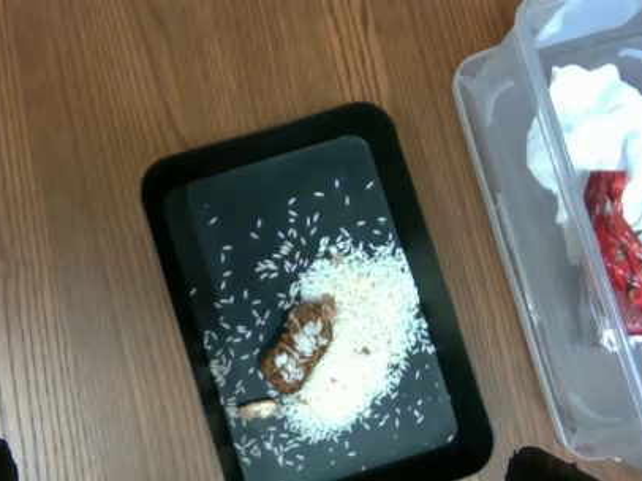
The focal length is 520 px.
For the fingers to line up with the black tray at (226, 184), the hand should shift 1.1 inches to the left.
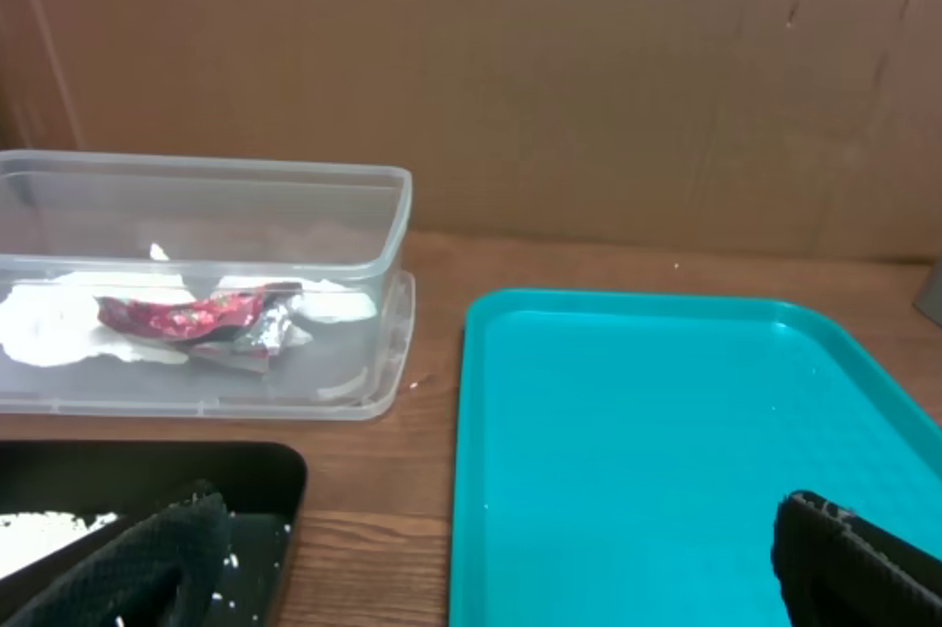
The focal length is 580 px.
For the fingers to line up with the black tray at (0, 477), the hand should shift 9.4 inches to the left.
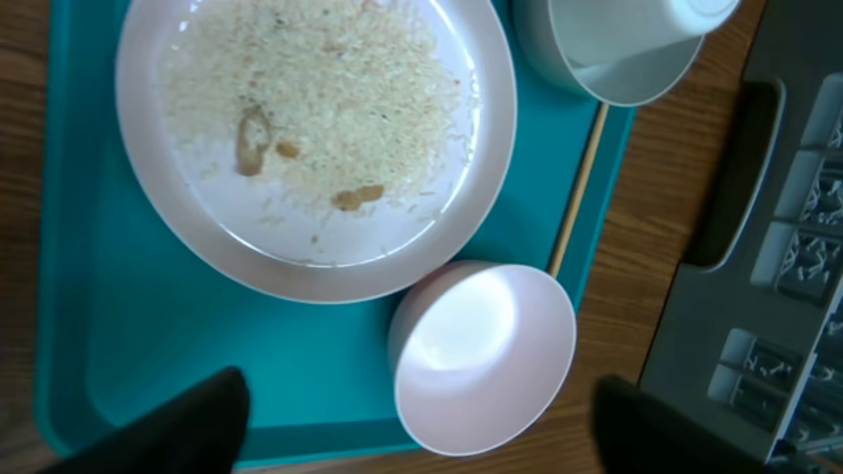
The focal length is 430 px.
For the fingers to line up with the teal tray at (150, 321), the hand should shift 5.3 inches to the left.
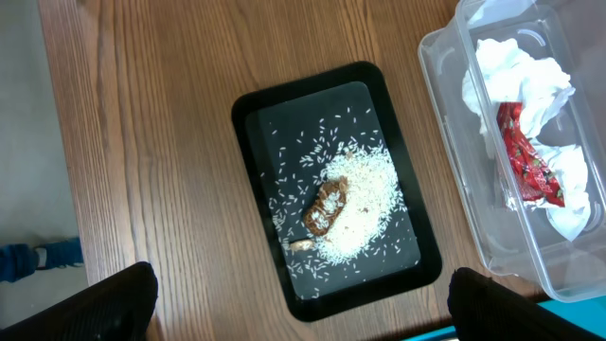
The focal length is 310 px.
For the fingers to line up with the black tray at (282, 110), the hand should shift 1.1 inches to the left.
